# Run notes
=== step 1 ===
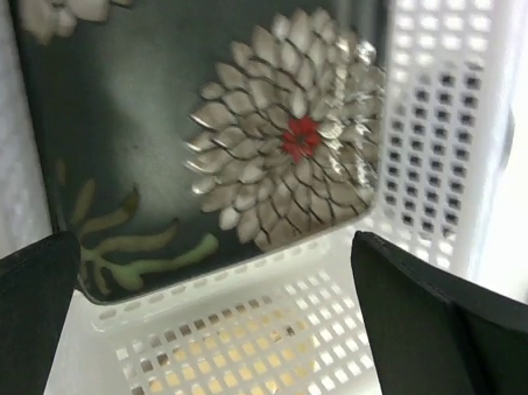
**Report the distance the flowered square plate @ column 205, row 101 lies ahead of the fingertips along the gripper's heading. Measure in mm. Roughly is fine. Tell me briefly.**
Something like 93 millimetres.

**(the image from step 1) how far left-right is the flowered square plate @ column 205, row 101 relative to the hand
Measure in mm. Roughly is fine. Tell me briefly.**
About 7 millimetres left.

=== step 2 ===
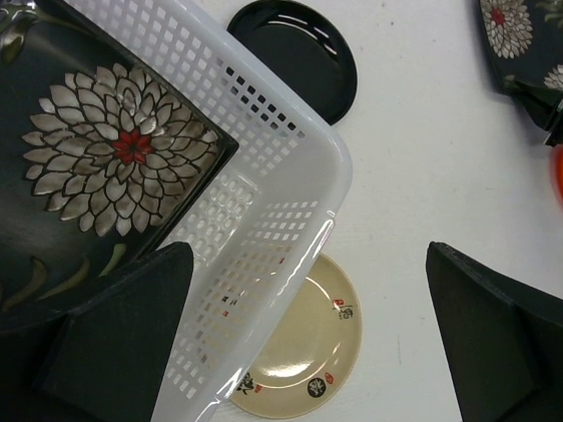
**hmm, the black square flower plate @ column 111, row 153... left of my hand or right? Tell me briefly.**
From what I can see, left.

